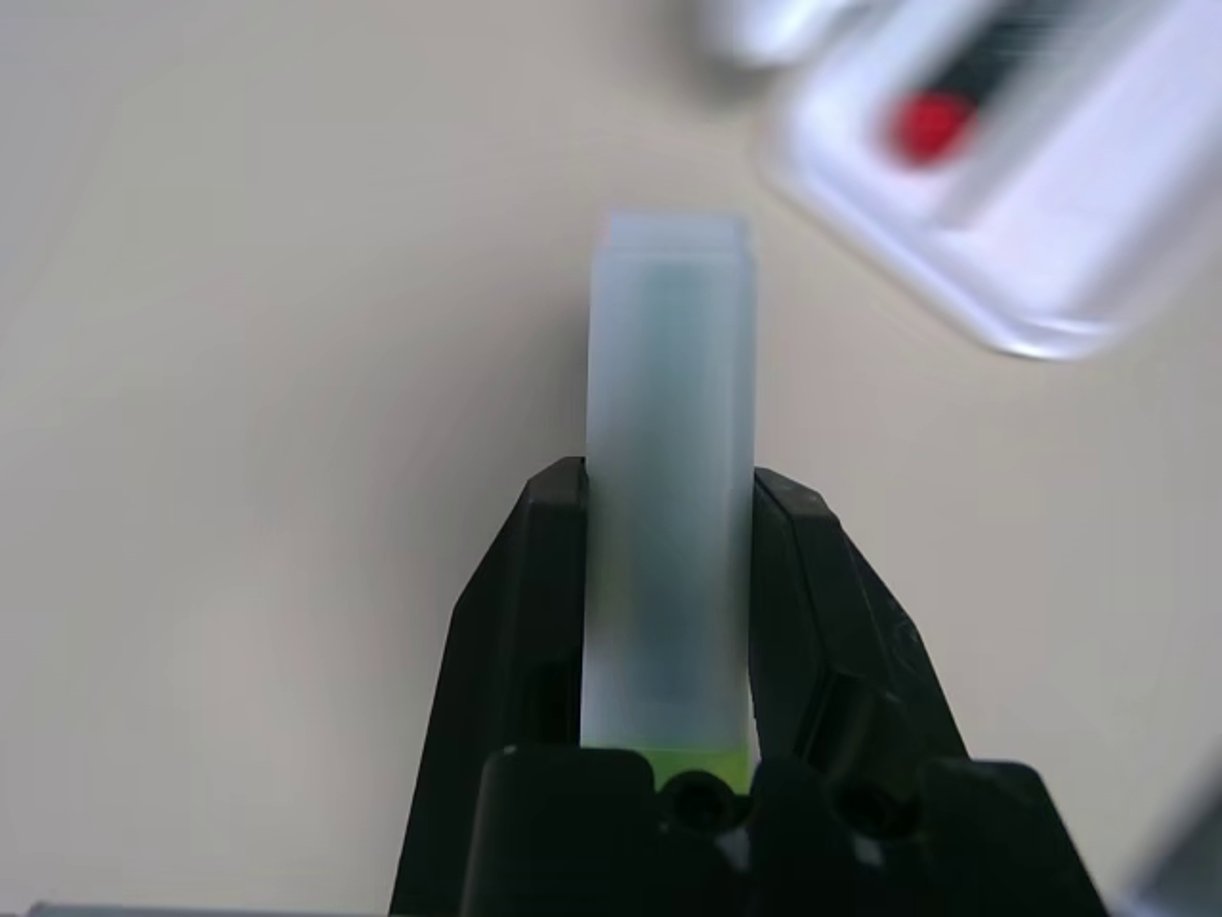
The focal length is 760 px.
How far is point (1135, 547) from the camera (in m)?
0.156
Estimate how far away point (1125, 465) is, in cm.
15.8
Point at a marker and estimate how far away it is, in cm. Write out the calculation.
Location: (936, 119)
Edges: (963, 48), (1002, 87)
Size in pixels = sqrt((1002 - 963)^2 + (87 - 48)^2) = 55 px
True size: about 1.2 cm
Depth = focal length * true size / size in pixels = 760 * 1.2 / 55 = 16.6 cm
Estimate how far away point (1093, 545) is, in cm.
15.6
